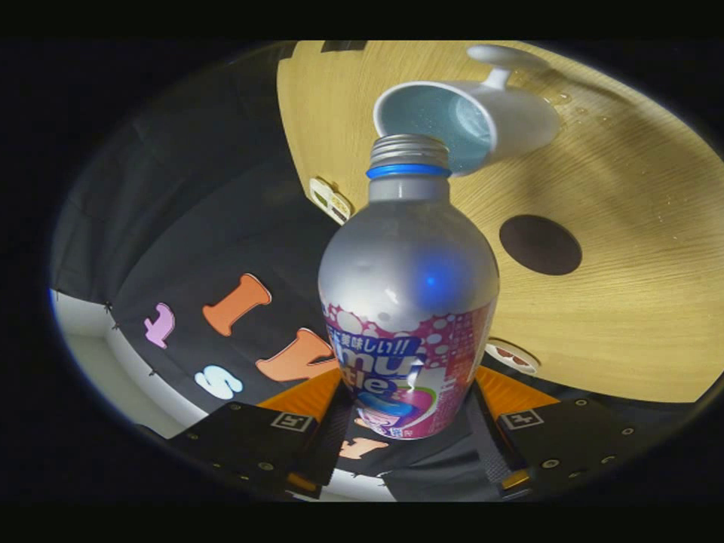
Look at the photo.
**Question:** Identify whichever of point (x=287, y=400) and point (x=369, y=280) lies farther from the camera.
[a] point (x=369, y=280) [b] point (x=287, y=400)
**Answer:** [b] point (x=287, y=400)

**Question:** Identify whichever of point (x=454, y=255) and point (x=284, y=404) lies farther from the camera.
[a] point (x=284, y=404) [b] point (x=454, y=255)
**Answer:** [a] point (x=284, y=404)

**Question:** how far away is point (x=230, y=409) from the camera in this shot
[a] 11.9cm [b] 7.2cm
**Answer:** [b] 7.2cm

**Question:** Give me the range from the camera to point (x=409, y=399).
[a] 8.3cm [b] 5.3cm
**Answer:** [a] 8.3cm

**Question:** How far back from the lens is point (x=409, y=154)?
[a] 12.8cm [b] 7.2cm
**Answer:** [b] 7.2cm

